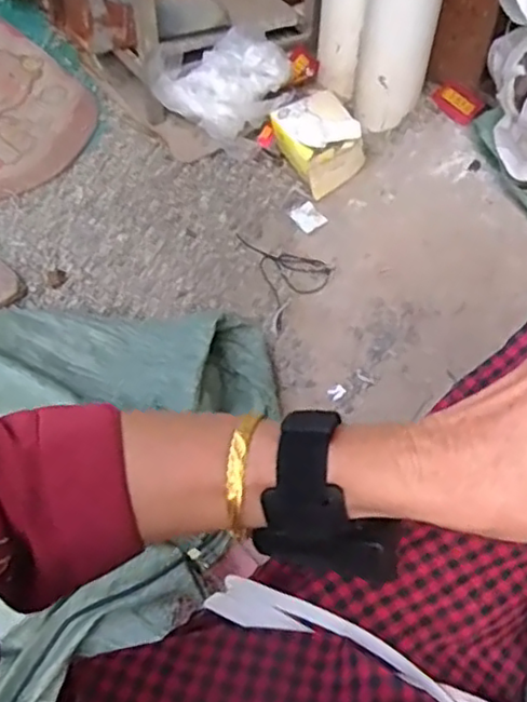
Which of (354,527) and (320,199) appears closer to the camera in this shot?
(354,527)

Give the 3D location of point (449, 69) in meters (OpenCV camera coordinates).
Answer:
(0.313, -0.466, 1.143)

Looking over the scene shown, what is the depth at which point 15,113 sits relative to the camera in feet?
4.189

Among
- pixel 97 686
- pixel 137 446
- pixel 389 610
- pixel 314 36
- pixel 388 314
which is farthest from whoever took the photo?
pixel 314 36

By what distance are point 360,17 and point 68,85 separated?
1.812ft

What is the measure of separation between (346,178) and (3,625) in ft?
2.564

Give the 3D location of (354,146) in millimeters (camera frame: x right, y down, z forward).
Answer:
(147, -320, 1093)

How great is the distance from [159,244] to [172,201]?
86mm

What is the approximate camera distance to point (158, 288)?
3.418 ft

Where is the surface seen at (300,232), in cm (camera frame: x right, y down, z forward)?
(6.2, -18.3, 109.3)

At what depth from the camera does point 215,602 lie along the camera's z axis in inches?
16.17

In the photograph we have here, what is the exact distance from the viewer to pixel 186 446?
0.994 feet

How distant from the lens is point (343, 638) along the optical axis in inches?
13.77

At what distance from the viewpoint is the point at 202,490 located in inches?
11.68

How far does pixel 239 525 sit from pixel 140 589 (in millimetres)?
512

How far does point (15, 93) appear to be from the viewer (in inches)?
51.36

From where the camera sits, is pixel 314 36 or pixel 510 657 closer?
pixel 510 657

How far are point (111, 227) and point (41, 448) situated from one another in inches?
33.50

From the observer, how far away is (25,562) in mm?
301

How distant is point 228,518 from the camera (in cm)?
30.0

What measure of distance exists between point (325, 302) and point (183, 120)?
44.2cm

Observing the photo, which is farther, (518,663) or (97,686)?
(518,663)

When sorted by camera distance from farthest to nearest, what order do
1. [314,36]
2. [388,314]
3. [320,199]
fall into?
[314,36] > [320,199] > [388,314]
